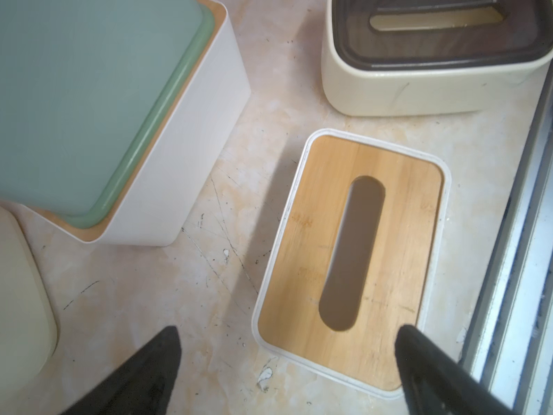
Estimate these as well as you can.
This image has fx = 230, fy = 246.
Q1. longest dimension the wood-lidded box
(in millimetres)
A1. Around 182 mm.

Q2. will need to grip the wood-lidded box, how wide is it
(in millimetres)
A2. Around 126 mm.

